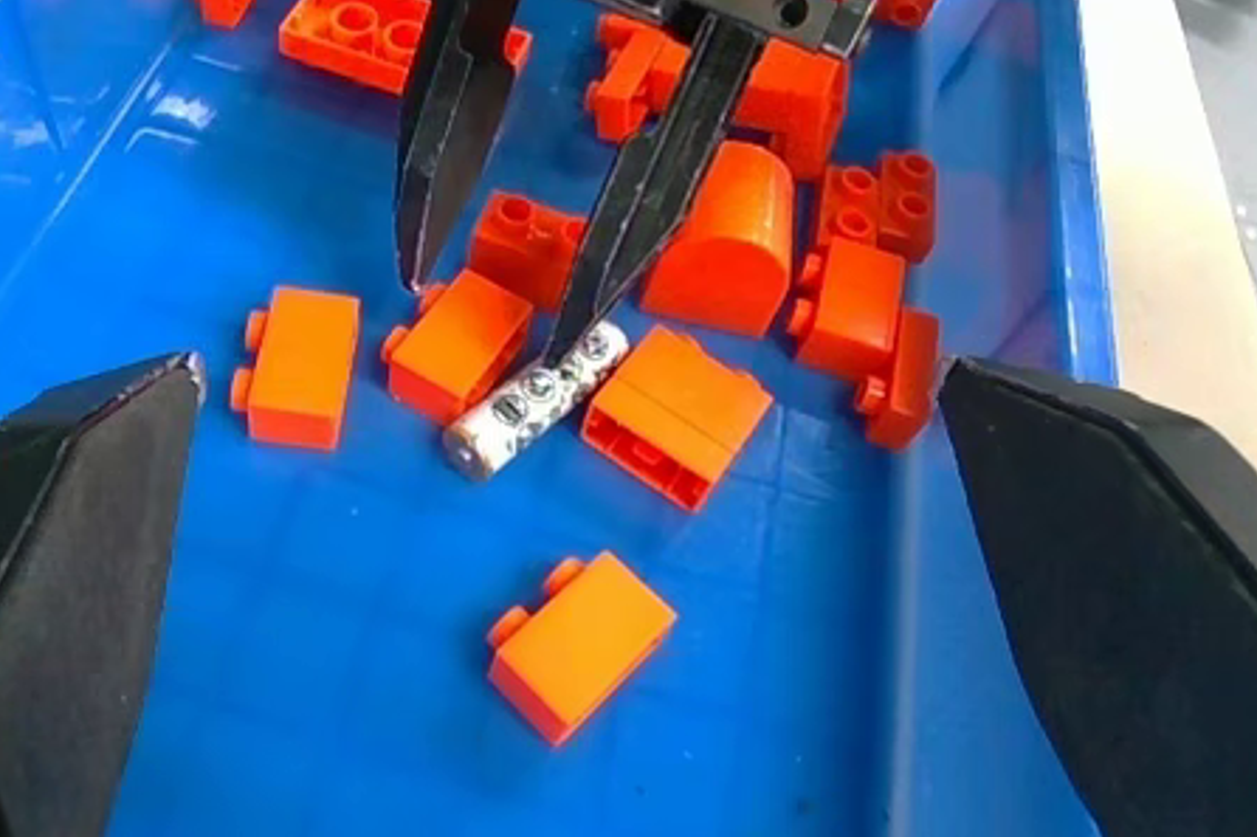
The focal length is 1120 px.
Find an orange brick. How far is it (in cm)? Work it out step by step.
Pixel: (567, 658)
Endpoints: (510, 702), (636, 576)
Apparent size = √((636 − 510)² + (702 − 576)²) = 178 px
True size ≈ 3.2 cm
Distance = focal length × true size ÷ apparent size = 1120 × 3.2 ÷ 178 = 20.1 cm
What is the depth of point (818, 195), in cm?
27.6
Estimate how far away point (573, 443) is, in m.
0.23
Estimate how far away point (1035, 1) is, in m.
0.26
